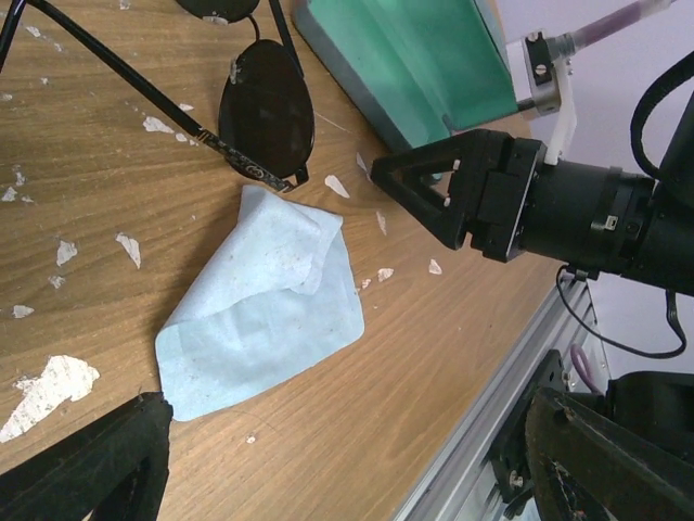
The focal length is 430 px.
[INFO] pre-approach end effector alignment for the teal case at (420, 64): 2.2 inches to the right / 2.8 inches up
[INFO] L/R of the light blue cloth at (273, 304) w.r.t. gripper: left
[INFO] measured depth of the light blue cloth: 8.9 inches
